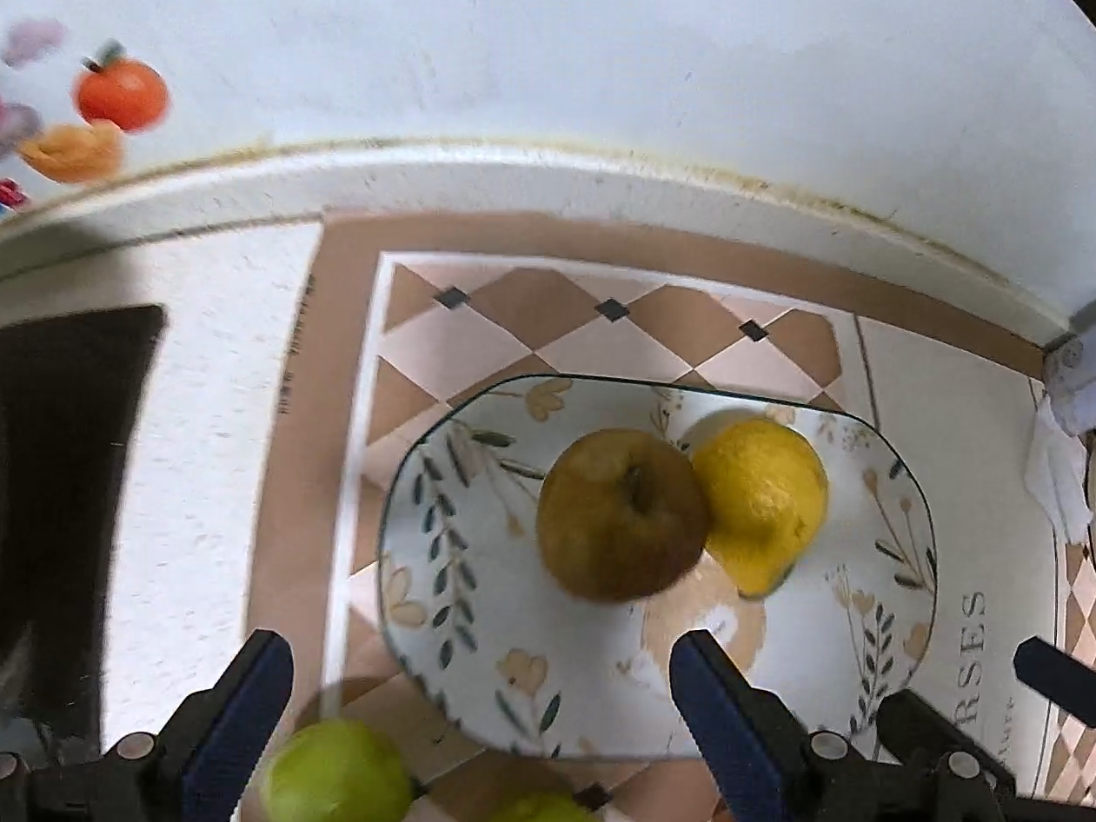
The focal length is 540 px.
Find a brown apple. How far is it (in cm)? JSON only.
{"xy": [620, 512], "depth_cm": 17.5}
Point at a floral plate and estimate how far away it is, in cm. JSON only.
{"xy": [465, 592], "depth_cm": 22.4}
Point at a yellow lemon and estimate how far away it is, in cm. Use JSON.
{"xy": [761, 500], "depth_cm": 17.5}
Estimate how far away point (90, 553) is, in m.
0.233
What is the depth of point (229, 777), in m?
0.078
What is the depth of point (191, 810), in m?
0.064
